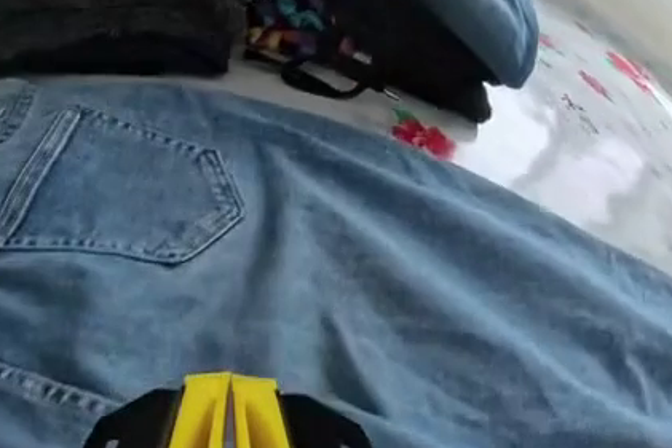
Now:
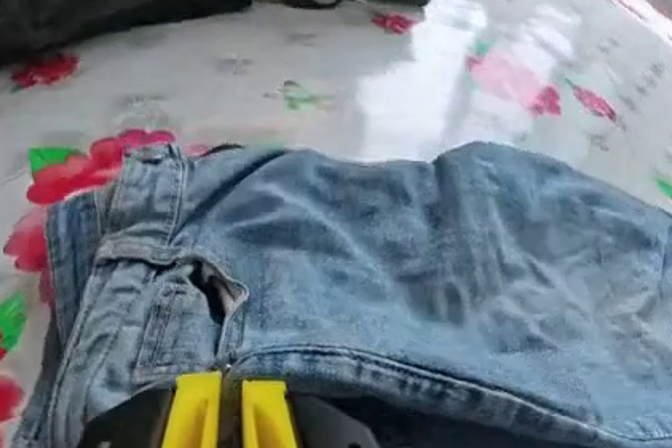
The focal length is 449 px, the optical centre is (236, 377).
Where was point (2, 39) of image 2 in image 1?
out of view
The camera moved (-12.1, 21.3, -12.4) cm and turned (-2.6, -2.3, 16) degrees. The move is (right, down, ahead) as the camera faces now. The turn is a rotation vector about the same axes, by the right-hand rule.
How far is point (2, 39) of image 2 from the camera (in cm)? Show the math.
In image 1: out of view, so can't triangulate
Depth ≈ 41.5 cm
